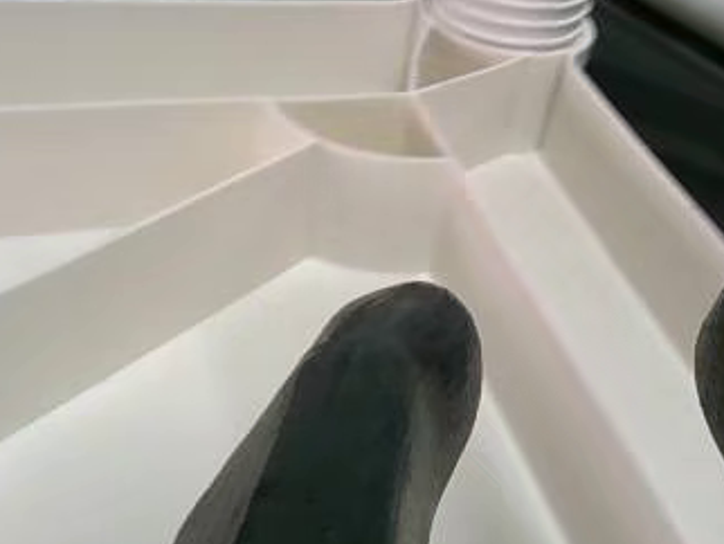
From the viewpoint, the spot at pixel x=212, y=309 is farther than the spot at pixel x=430, y=464 by approximately 13.2 cm.
From the viewpoint of this photo, the spot at pixel x=455, y=171 is 21.4 cm away.
The spot at pixel x=48, y=349 lies at a distance from the spot at pixel x=212, y=309 of about 3.9 cm.
The spot at pixel x=48, y=349 appears at a camera distance of 18.2 cm.
The estimated depth of the spot at pixel x=252, y=293 from the camera is 21.8 cm.
